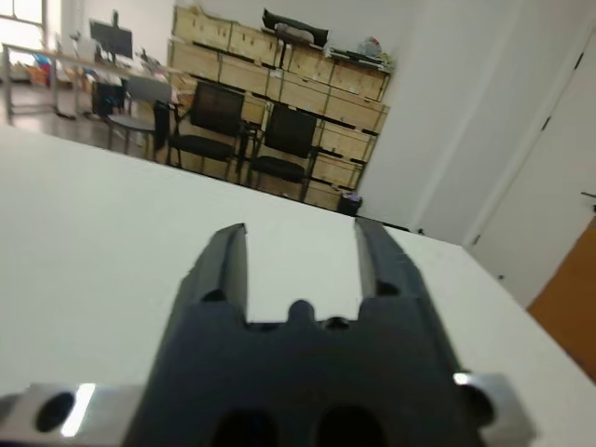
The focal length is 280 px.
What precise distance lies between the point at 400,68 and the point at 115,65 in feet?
10.241

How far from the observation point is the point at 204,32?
2.565 metres

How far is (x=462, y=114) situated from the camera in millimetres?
2361

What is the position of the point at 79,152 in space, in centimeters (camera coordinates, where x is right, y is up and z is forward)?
(-45.1, 17.1, 53.9)

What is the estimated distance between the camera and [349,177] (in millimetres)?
2815

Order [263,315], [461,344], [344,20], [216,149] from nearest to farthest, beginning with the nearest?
1. [263,315]
2. [461,344]
3. [216,149]
4. [344,20]

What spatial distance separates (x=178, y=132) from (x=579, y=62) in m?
3.235

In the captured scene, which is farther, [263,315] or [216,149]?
[216,149]

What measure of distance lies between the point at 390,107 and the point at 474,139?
0.778 metres

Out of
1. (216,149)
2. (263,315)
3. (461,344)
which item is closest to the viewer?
(263,315)

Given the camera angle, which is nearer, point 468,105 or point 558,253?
point 558,253

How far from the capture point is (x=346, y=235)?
0.562 m

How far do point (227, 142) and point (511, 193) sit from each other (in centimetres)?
253.7

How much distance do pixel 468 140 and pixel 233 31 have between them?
2367 millimetres

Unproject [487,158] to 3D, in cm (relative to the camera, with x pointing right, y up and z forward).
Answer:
(158.5, 70.9, 243.4)

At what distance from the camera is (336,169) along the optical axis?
2791mm

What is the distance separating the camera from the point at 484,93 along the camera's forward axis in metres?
2.270

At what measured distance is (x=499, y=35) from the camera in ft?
6.945

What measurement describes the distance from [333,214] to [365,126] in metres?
2.302

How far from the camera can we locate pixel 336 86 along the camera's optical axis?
2.742m

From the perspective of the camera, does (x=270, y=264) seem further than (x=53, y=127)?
No

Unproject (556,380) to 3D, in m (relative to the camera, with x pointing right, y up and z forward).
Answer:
(0.314, -0.179, 0.340)

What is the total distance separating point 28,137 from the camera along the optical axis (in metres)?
0.536
